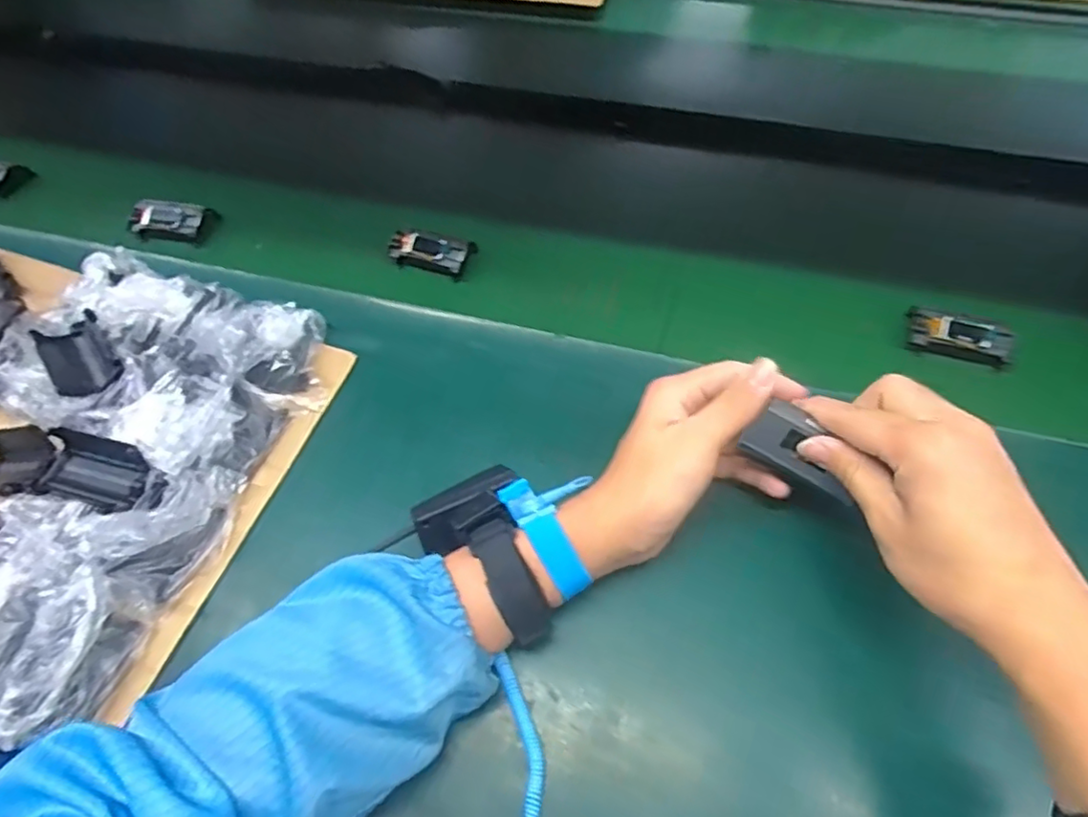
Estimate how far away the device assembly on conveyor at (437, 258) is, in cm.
54.6
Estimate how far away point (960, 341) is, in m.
0.46
